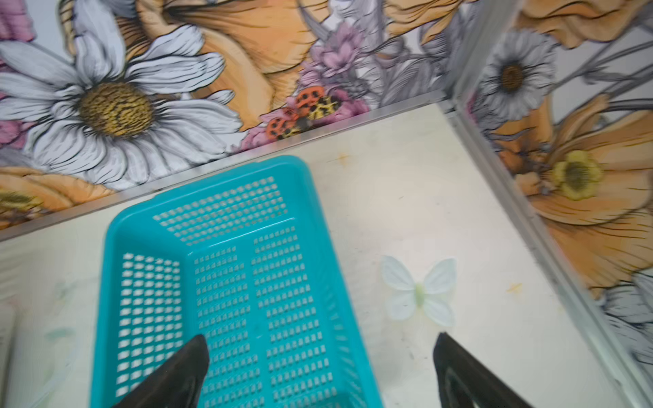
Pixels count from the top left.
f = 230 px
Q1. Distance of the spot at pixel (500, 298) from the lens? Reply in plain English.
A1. 30.2 centimetres from the camera.

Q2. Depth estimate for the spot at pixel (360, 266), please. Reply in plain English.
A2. Roughly 33.8 centimetres from the viewpoint.

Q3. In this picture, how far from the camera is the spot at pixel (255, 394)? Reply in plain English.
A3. Looks like 29.5 centimetres.

